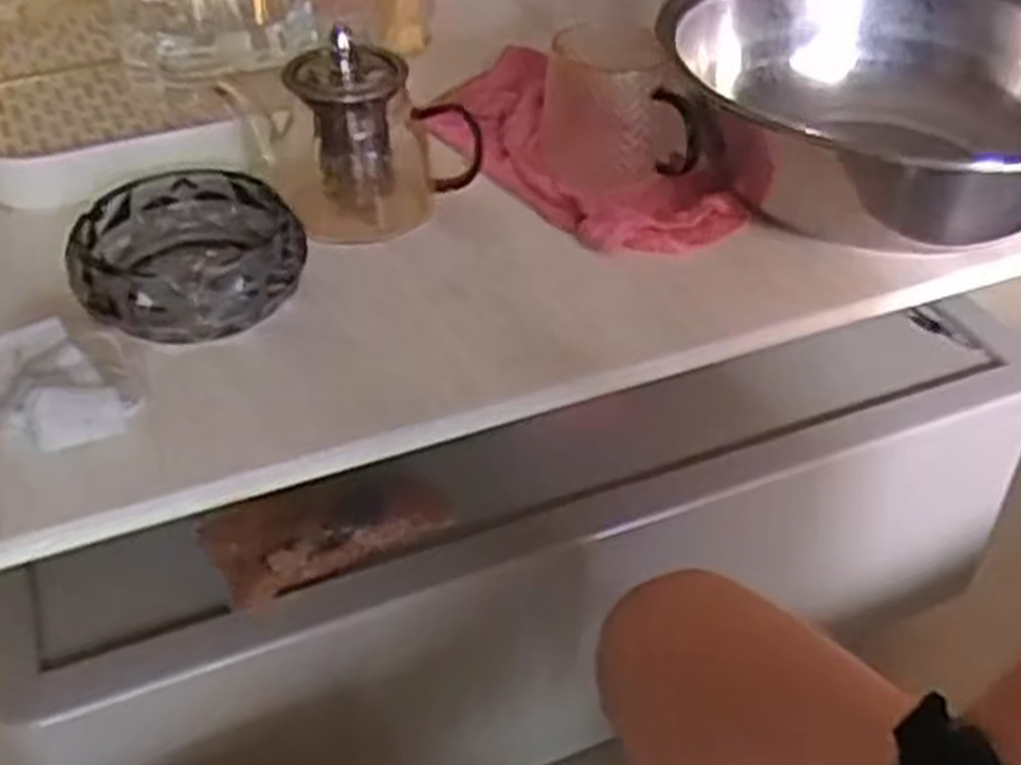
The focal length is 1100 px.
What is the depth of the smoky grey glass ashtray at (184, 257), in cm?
62.9
